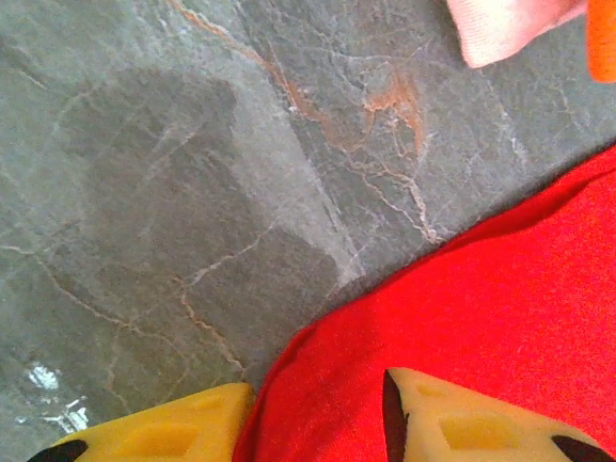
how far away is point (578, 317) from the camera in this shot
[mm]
118mm
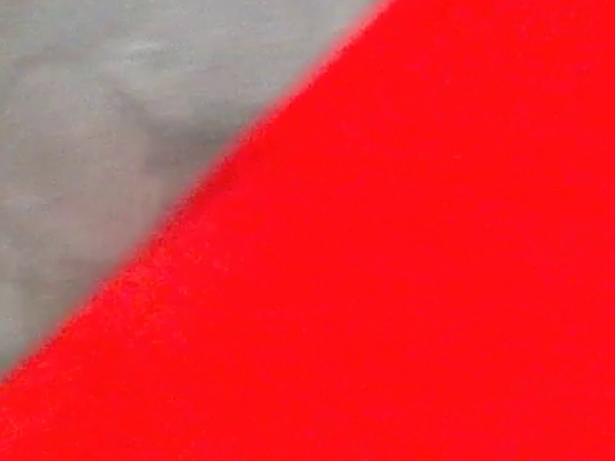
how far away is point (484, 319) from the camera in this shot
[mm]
158mm
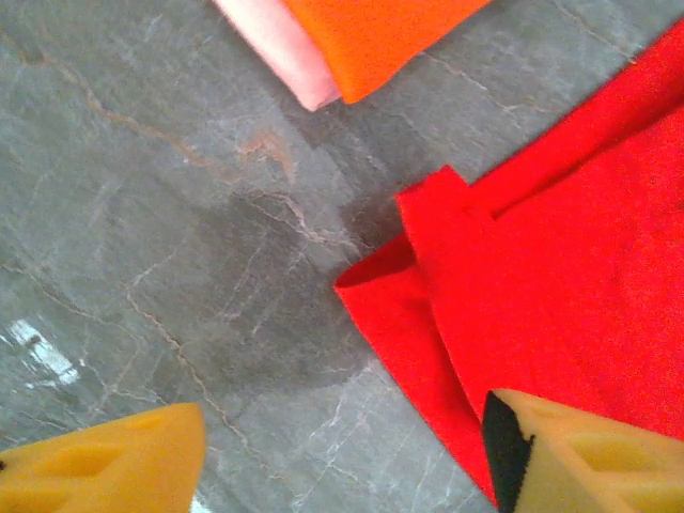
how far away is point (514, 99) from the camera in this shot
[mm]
150mm
